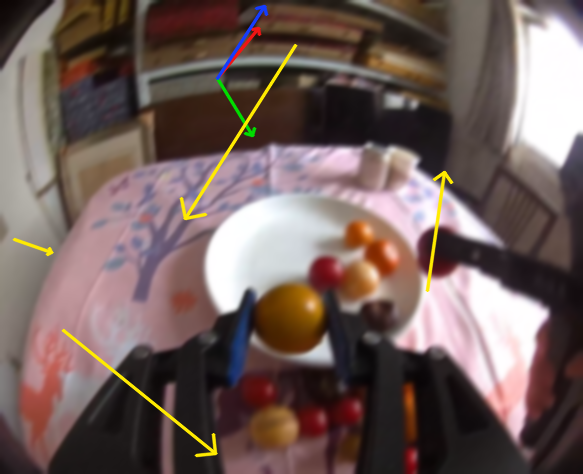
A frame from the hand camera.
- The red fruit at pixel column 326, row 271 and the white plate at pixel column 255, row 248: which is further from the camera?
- the white plate
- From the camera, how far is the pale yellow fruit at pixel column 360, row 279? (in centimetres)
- about 22.5 centimeters
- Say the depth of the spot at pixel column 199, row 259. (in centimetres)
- about 28.1 centimeters
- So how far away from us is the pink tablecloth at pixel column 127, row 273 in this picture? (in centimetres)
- about 24.9 centimeters
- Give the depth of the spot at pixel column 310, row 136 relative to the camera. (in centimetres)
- about 110.9 centimeters
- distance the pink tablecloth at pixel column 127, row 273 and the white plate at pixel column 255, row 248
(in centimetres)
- about 18.6 centimeters
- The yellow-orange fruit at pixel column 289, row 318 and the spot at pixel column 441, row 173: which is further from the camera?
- the spot at pixel column 441, row 173
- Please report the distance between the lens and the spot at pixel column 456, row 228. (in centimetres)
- about 34.9 centimeters
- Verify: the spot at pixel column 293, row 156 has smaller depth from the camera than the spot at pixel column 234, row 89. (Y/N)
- Y
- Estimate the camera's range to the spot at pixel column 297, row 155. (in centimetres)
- about 54.8 centimeters
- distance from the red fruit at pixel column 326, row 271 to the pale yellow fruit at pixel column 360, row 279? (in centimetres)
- about 3.9 centimeters
